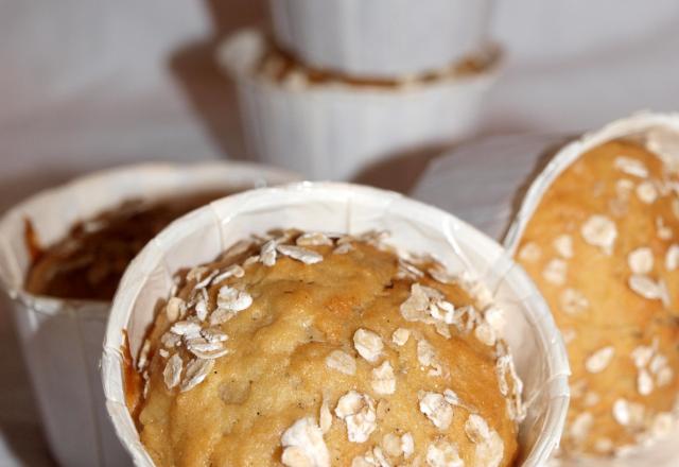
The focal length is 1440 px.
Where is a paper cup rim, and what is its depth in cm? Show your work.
Location: (259, 45)
Opposite edges: (214, 57), (494, 79)
Apparent size = √((494 - 214)² + (79 - 57)²) = 281 px
True size ≈ 6.9 cm
Distance = focal length · true size / apparent size = 1440 · 6.9 / 281 = 35.4 cm
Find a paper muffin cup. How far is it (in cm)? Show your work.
Location: (345, 115)
Opposite edges: (241, 108), (476, 121)
Apparent size = √((476 - 241)² + (121 - 108)²) = 235 px
True size ≈ 5.6 cm
Distance = focal length · true size / apparent size = 1440 · 5.6 / 235 = 34.3 cm
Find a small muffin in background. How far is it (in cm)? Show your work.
Location: (612, 293)
Opposite edges: (604, 144), (621, 452)
Apparent size = √((621 - 604)² + (452 - 144)²) = 308 px
True size ≈ 5.5 cm
Distance = focal length · true size / apparent size = 1440 · 5.5 / 308 = 25.7 cm
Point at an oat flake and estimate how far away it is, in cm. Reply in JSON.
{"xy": [300, 254], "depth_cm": 23.2}
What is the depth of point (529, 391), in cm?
23.5
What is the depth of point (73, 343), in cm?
25.8
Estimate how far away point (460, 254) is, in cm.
24.2
